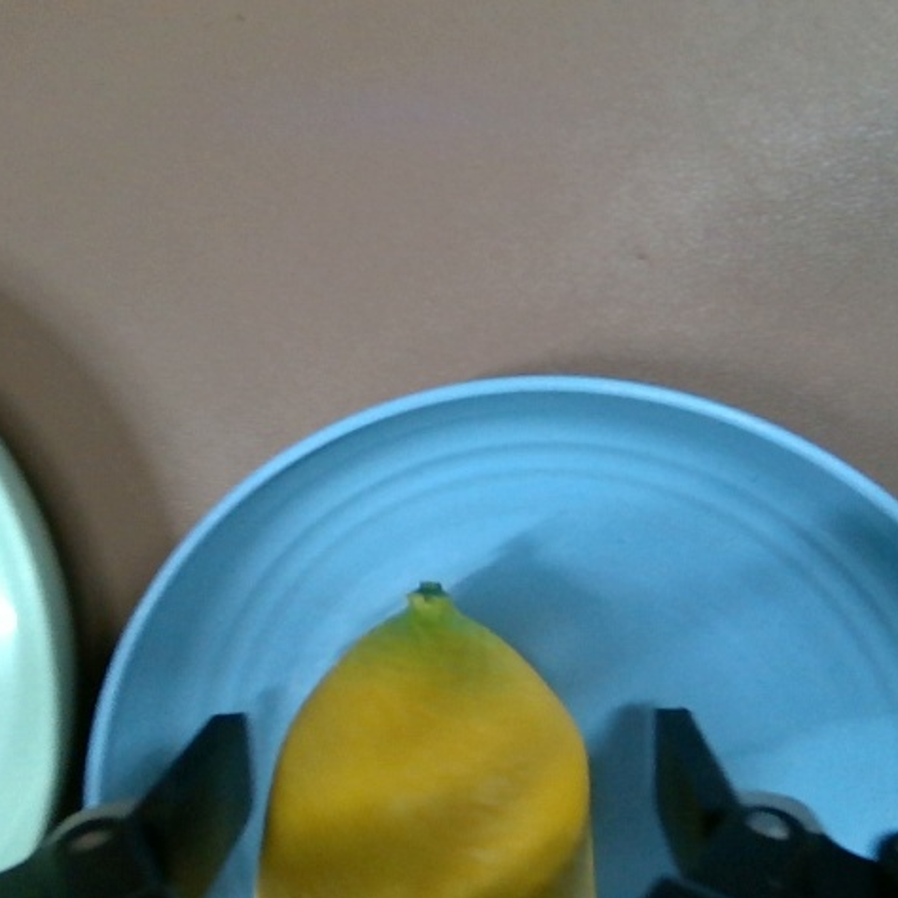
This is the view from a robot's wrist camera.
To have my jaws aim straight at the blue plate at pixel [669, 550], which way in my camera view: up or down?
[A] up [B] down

[A]

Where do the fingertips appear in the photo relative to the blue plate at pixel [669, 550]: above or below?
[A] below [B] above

[A]

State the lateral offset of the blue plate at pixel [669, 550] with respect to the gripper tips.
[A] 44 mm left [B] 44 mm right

[B]

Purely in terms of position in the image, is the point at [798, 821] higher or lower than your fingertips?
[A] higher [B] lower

[B]

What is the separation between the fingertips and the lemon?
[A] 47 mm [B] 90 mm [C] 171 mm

[A]

